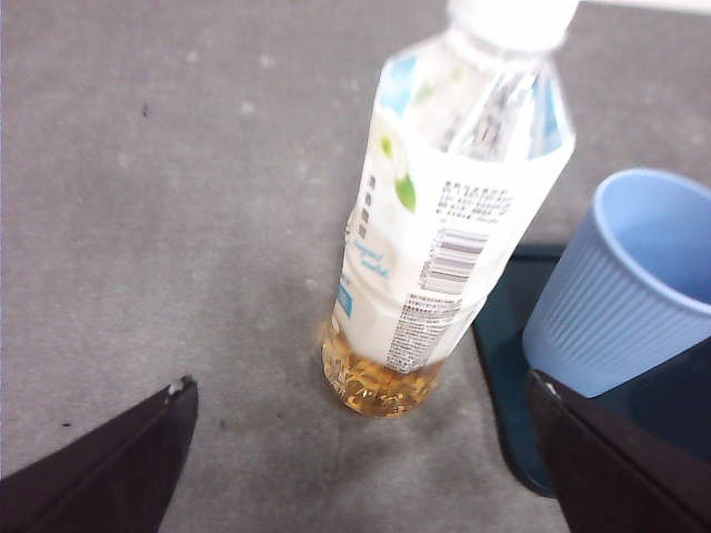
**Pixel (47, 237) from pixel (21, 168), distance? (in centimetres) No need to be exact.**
6 centimeters.

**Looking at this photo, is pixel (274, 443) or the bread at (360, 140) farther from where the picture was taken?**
I can't see the bread here.

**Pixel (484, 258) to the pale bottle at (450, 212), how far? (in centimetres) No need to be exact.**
3 centimeters.

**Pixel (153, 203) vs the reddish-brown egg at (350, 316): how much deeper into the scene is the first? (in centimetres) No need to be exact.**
I don't see the reddish-brown egg anywhere in the frame.

